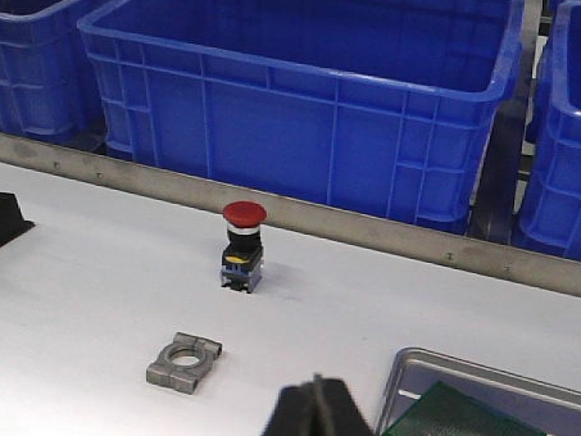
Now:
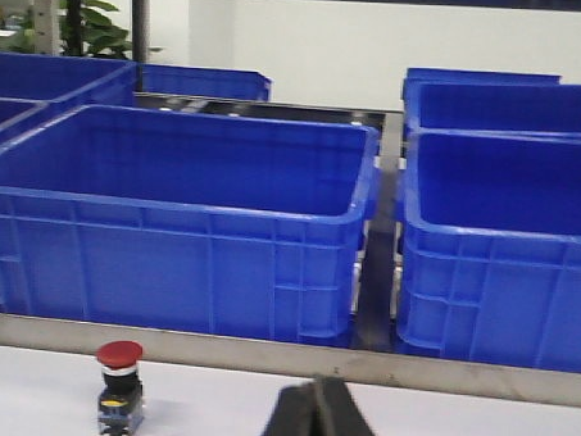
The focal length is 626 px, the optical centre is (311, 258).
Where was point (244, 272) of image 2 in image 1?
[368, 145]
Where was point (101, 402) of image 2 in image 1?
[225, 257]
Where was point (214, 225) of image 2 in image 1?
[342, 92]
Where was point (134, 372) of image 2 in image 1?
[256, 233]
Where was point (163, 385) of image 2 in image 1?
[279, 249]
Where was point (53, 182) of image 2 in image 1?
[179, 34]
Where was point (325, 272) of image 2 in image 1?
[452, 153]
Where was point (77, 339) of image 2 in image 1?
[200, 195]
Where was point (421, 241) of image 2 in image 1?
[565, 129]
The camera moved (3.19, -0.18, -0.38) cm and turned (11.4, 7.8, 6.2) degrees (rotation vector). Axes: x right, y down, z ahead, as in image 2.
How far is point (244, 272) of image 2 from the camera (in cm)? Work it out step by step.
In image 1: (368, 145)
Lens distortion: small
Without the rotation = (368, 145) rotated by (-11.4, -7.8, -6.2) degrees = (277, 270)
Parallax in x = 277 − 244 = 33 px
Pixels from centre = 277 − 311 = -34 px
Depth = (focal length × move right − pixels from centre × move ahead) ÷ parallax = (626 × 3.19 − (-34) × (-0.38)) ÷ 33 = (1996.94 − 12.92) ÷ 33 = 1984.02 ÷ 33 = 60.1 cm
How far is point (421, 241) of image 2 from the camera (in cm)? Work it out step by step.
In image 1: (565, 129)
Lens distortion: small
Without the rotation = (565, 129) rotated by (-11.4, -7.8, -6.2) degrees = (458, 238)
Parallax in x = 458 − 421 = 37 px
Pixels from centre = 458 − 311 = 147 px
Depth = (focal length × move right − pixels from centre × move ahead) ÷ parallax = (626 × 3.19 − 147 × (-0.38)) ÷ 37 = (1996.94 − (-55.86)) ÷ 37 = 2052.8 ÷ 37 = 55.5 cm
